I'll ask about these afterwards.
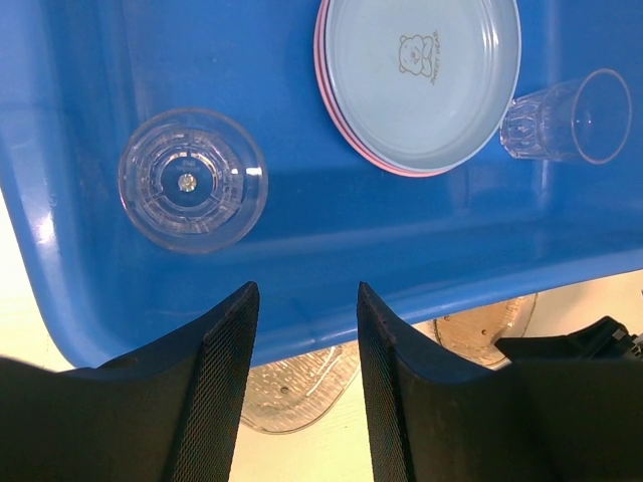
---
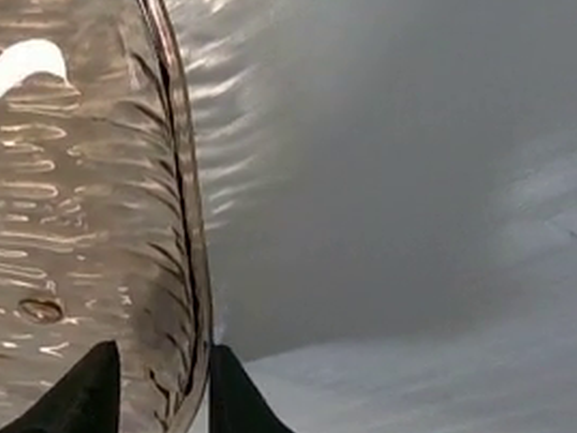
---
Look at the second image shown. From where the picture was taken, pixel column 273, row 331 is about 5.6 in away.
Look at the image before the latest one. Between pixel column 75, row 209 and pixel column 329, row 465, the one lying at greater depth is pixel column 329, row 465.
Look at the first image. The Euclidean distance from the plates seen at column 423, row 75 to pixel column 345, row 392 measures 12.2 in.
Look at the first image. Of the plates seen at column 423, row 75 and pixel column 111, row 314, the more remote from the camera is the plates seen at column 423, row 75.
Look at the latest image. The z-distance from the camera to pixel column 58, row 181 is 5.4 in.
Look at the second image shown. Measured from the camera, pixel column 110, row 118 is 5.1 in away.
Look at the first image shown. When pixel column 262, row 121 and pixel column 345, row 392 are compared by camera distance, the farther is pixel column 345, row 392.
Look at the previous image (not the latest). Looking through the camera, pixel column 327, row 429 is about 15.5 in away.
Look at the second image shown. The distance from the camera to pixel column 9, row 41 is 5.0 in.
